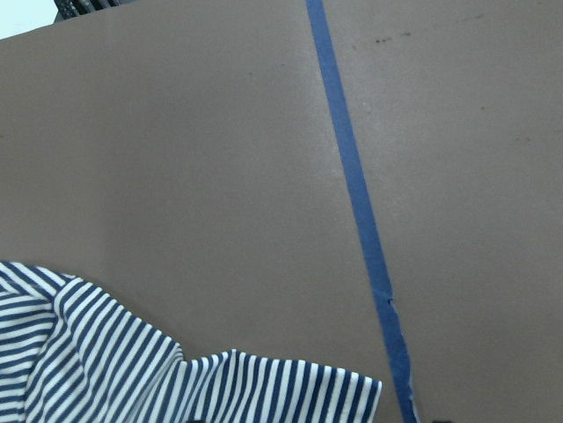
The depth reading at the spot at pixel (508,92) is 23 cm.
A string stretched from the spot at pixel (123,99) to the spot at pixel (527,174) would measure 24 cm.
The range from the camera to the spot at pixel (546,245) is 20 cm.
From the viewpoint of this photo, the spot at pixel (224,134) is 24 cm away.
